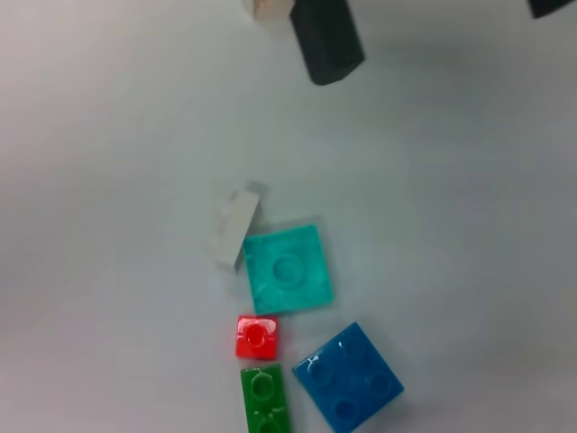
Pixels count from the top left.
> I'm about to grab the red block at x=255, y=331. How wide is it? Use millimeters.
I'd put it at 16 millimeters.
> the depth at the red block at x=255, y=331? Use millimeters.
It's roughly 213 millimeters from the lens.
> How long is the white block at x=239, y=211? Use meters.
Roughly 0.033 meters.
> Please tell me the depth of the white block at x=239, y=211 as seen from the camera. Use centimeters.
Somewhere near 22.4 centimeters.
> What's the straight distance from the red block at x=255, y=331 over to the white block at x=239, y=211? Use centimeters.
They're about 4.9 centimeters apart.
